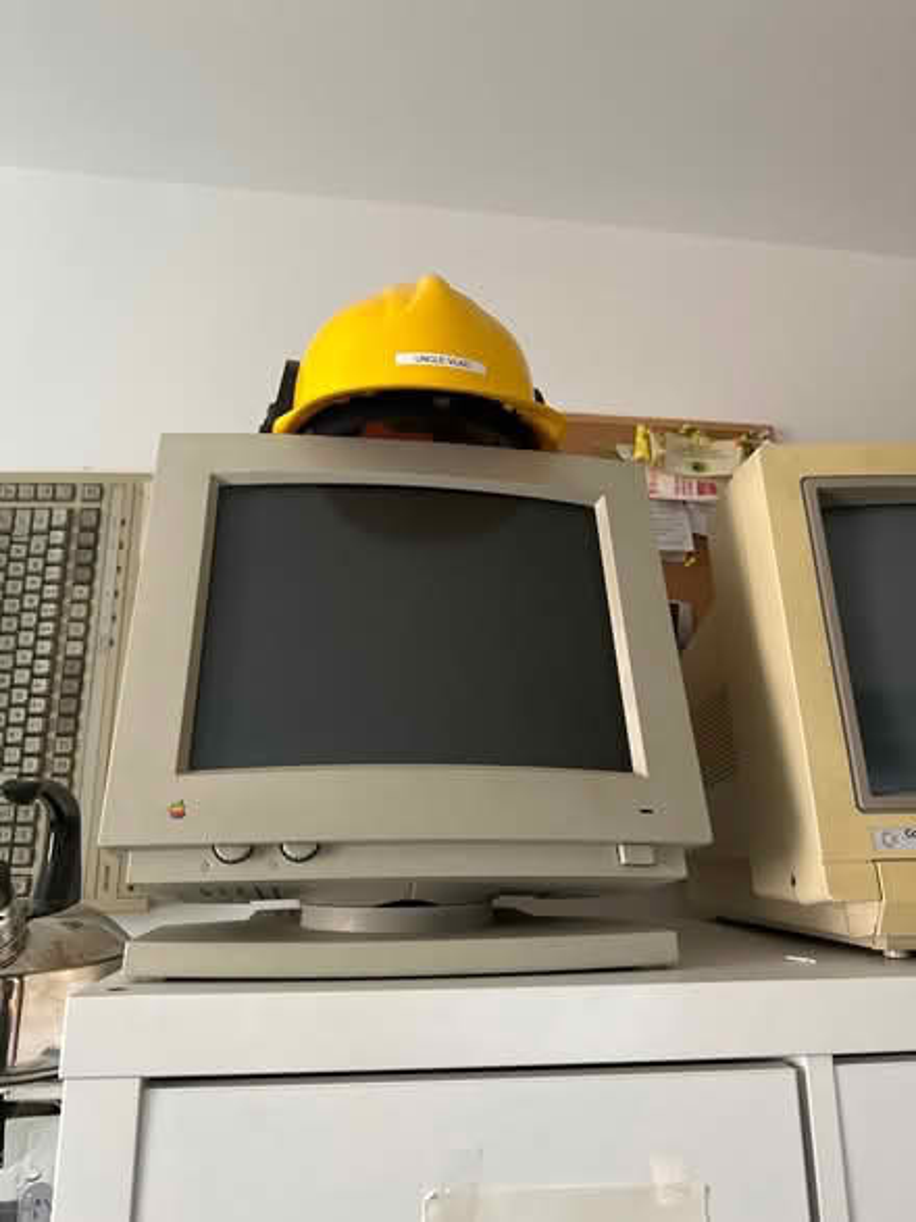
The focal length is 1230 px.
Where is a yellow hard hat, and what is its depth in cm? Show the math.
Location: (417, 357)
Endpoints: (307, 348), (525, 363)
Apparent size = √((525 − 307)² + (363 − 348)²) = 219 px
True size ≈ 16.5 cm
Distance = focal length × true size / apparent size = 1230 × 16.5 / 219 = 92.7 cm
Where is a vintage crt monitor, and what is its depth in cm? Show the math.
Location: (398, 706)
Endpoints: (128, 669), (694, 752)
Apparent size = √((694 − 128)² + (752 − 669)²) = 572 px
True size ≈ 39.3 cm
Distance = focal length × true size / apparent size = 1230 × 39.3 / 572 = 84.5 cm
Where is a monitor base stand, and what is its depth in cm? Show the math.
Location: (390, 950)
Endpoints: (128, 954), (673, 946)
Apparent size = √((673 − 128)² + (954 − 946)²) = 545 px
True size ≈ 33.7 cm
Distance = focal length × true size / apparent size = 1230 × 33.7 / 545 = 76.1 cm
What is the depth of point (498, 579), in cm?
90.3
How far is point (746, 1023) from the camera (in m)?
0.72
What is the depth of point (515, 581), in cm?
90.8
